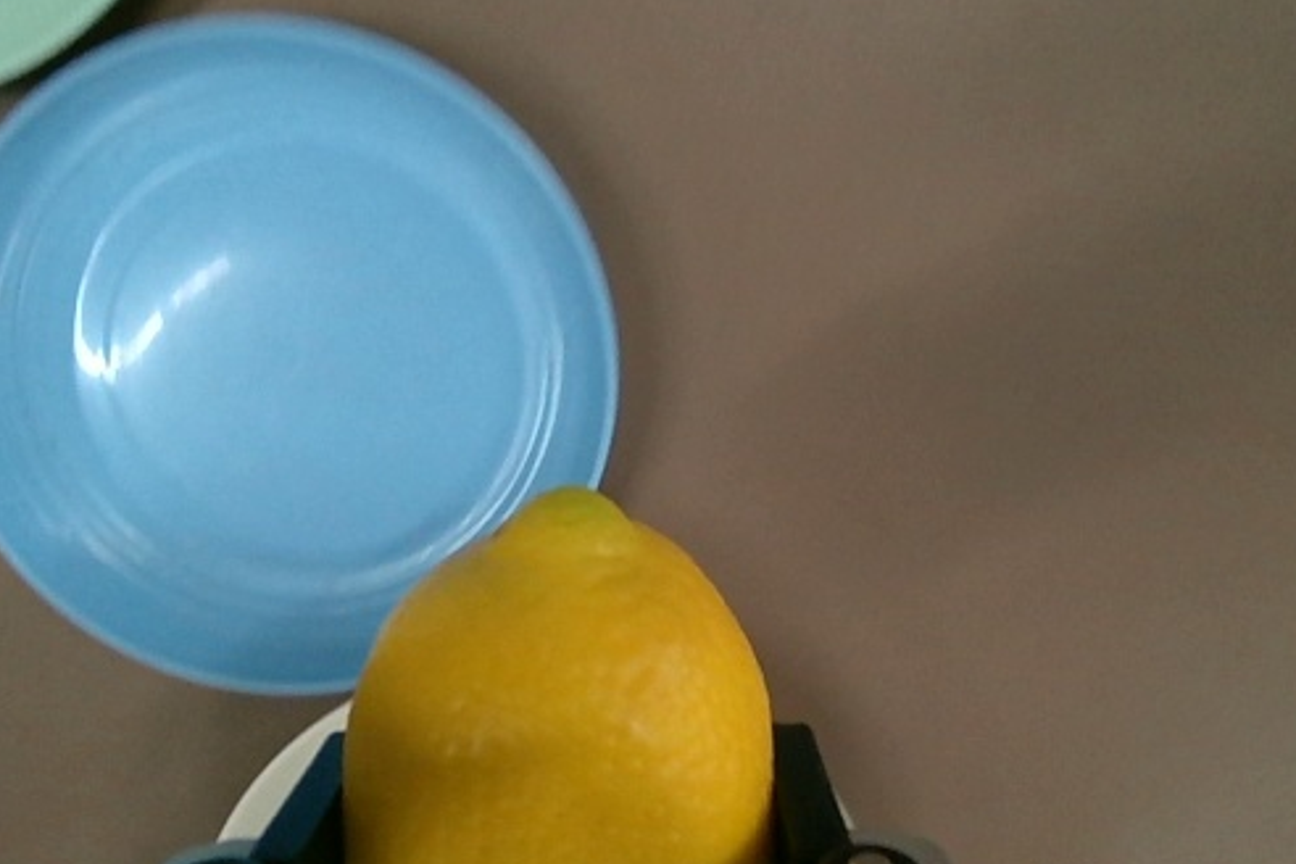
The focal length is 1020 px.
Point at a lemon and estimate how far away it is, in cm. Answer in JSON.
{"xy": [557, 757], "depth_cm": 12.0}
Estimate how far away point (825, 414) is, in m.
0.328
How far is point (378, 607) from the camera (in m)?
0.321
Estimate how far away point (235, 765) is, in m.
0.343
